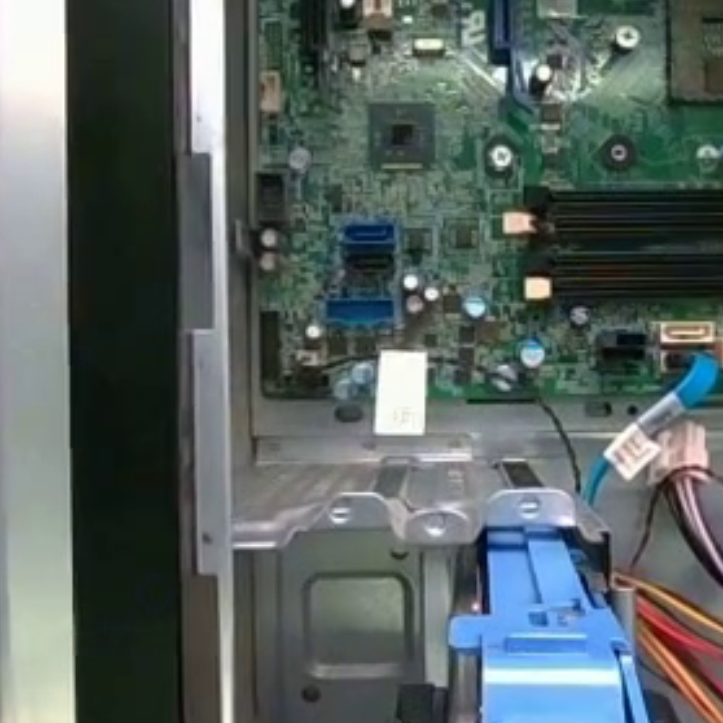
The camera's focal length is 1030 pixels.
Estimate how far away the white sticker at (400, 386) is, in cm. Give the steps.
Real span ≈ 2.4 cm
Endpoints: (400, 351), (400, 434)
Span in the image = 434 - 351 = 83 px
Depth = focal length · real span / span in the image = 1030 · 2.4 / 83 = 29.8 cm
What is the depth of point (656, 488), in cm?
34.4
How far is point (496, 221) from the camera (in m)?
0.34
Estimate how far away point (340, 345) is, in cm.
33.7
